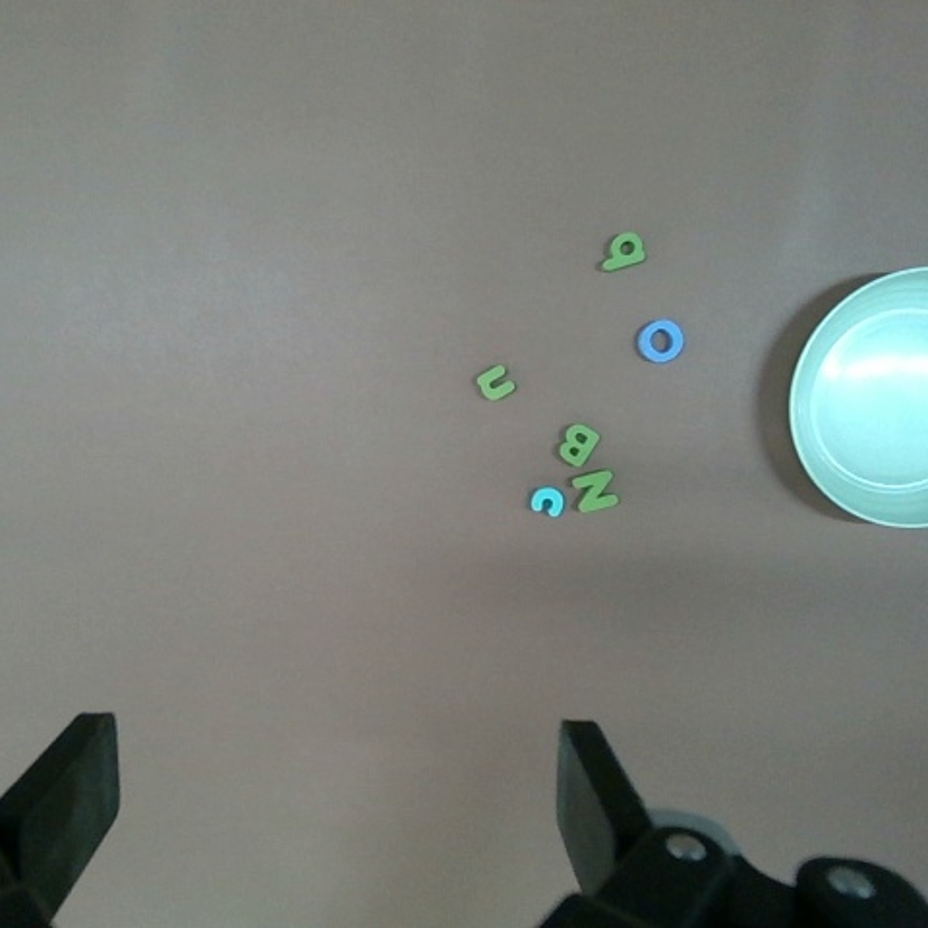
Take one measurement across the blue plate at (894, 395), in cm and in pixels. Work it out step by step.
Real size ≈ 19.4 cm
Opposite edges: (895, 273), (895, 524)
Apparent size = 524 - 273 = 251 px
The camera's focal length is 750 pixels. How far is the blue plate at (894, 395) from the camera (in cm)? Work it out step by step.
Depth = focal length · real size / apparent size = 750 · 19.4 / 251 = 58.0 cm
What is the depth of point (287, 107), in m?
0.580
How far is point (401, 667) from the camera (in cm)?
63.8
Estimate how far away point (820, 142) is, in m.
0.569
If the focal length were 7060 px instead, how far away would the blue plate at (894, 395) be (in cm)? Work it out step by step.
Depth = focal length · real size / apparent size = 7060 · 19.4 / 251 = 545.7 cm
